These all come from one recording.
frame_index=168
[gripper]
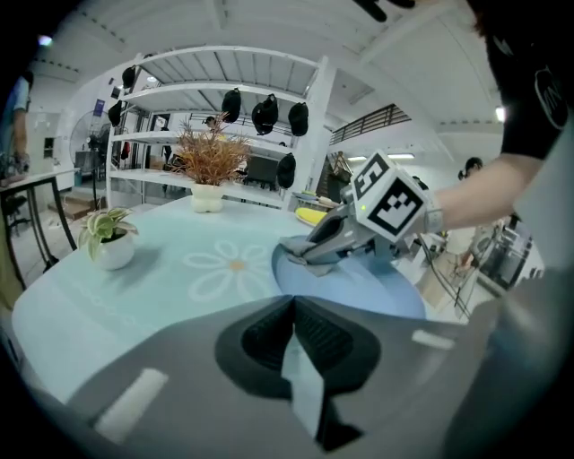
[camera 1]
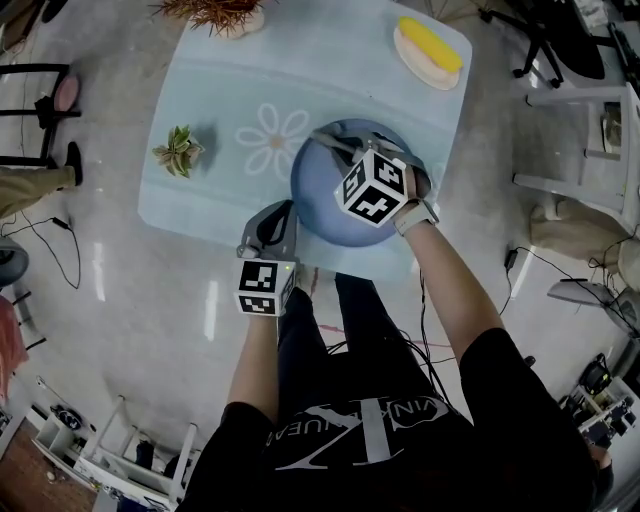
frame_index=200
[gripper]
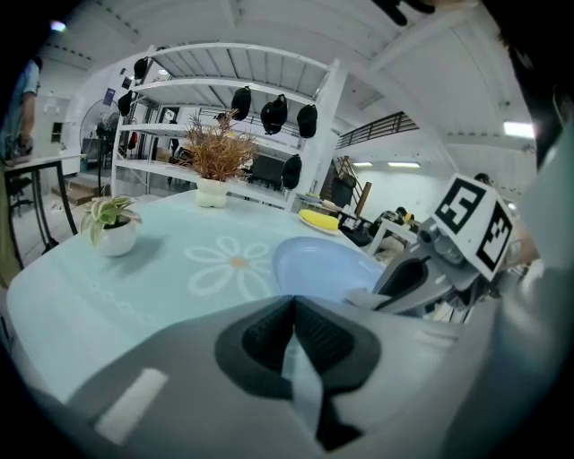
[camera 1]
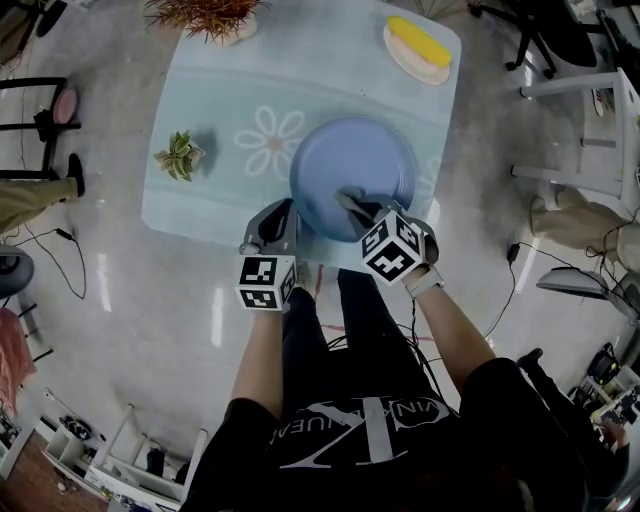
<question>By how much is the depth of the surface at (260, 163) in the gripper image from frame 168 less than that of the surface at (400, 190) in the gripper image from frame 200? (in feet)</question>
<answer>7.1 feet.</answer>
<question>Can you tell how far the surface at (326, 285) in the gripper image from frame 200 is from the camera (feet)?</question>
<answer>0.7 feet.</answer>
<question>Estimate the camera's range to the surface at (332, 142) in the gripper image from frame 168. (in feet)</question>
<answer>19.4 feet.</answer>
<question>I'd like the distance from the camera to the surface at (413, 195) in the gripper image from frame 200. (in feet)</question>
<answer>10.5 feet.</answer>
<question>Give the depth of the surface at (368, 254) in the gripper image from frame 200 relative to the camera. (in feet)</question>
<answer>4.2 feet.</answer>
